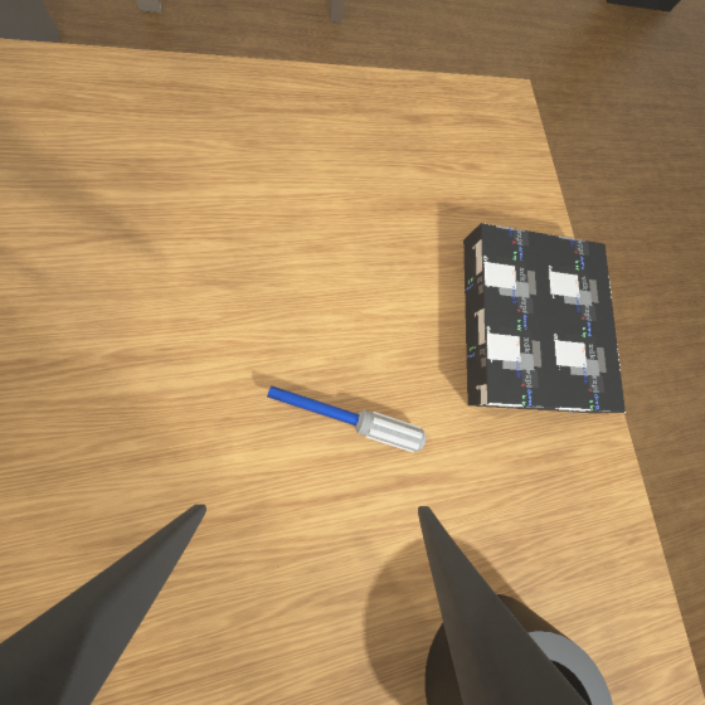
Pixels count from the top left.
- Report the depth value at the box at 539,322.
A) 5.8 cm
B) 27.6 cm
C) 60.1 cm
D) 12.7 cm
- B) 27.6 cm
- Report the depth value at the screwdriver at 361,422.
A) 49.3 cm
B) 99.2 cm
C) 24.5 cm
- C) 24.5 cm
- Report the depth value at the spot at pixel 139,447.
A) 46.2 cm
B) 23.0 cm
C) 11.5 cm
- B) 23.0 cm
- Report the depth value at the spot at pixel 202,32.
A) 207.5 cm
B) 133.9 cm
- B) 133.9 cm
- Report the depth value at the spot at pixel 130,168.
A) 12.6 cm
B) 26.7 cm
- B) 26.7 cm
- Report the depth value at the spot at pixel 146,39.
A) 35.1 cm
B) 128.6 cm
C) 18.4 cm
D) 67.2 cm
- B) 128.6 cm
